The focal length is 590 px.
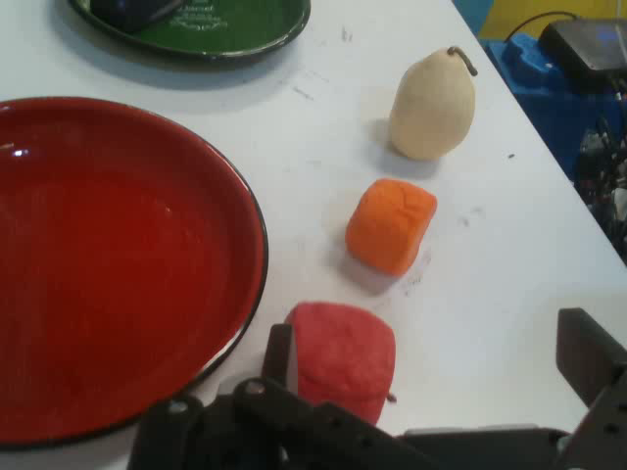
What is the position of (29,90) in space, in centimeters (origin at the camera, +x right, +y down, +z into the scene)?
(-21.9, -11.1, 46.1)

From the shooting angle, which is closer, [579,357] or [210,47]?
[579,357]

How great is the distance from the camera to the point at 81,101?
16.41 inches

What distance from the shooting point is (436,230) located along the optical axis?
1.531ft

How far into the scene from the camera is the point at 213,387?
34.9 centimetres

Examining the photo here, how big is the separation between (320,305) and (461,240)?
189 mm

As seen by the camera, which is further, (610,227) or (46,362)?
(610,227)

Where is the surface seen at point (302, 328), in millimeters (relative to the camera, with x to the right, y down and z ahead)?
(-6, 49, 305)

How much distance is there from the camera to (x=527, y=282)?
0.454 m

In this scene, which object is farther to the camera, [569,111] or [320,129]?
[569,111]

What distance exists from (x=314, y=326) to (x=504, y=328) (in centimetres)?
17.7

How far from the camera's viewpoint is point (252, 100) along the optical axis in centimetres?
51.3

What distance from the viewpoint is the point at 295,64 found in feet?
1.832

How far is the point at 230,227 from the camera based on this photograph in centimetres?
39.4

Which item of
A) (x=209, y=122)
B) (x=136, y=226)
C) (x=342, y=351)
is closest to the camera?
(x=342, y=351)

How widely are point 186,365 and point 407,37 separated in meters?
0.443

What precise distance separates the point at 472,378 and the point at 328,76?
1.010ft

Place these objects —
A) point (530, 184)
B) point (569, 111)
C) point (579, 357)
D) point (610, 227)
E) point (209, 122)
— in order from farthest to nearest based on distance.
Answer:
1. point (569, 111)
2. point (610, 227)
3. point (530, 184)
4. point (209, 122)
5. point (579, 357)

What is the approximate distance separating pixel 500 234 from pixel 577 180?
1.625 ft

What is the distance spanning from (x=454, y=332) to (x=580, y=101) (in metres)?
0.850

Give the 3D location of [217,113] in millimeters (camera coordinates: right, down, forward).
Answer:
(-81, -101, 493)

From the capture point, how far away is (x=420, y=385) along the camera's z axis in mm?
379

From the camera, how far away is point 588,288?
46.4 centimetres
